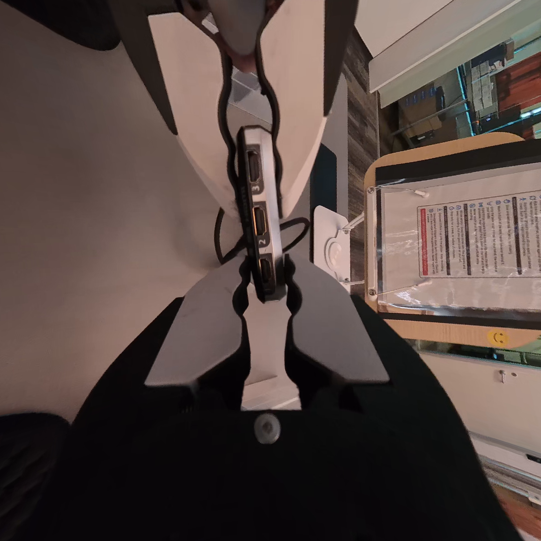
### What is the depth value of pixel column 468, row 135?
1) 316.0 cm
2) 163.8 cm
1

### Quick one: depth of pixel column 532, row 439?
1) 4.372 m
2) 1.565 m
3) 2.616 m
3

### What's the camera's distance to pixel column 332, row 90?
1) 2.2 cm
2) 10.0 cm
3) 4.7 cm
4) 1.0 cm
2

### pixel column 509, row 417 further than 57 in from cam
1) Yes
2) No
1

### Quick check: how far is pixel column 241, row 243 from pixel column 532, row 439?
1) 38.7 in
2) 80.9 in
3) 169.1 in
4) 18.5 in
3

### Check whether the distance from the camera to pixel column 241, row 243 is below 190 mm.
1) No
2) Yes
1

